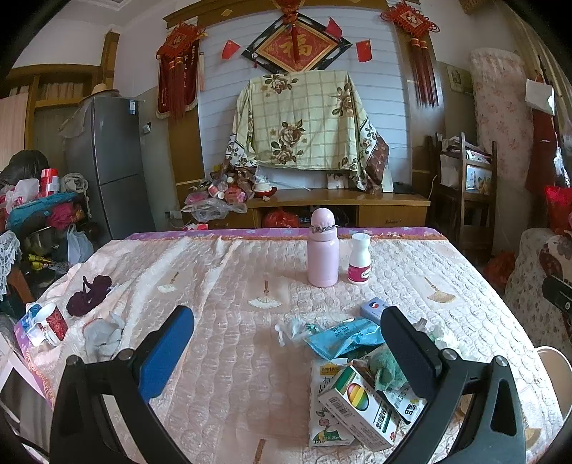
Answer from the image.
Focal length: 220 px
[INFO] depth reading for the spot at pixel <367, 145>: 134.5 cm
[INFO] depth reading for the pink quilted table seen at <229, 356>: 31.6 cm
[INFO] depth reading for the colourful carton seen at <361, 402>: 16.7 cm
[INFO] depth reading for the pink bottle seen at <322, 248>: 43.8 cm
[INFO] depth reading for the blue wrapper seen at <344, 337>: 29.0 cm
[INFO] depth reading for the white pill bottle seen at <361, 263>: 45.0 cm
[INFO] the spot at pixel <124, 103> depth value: 113.9 cm
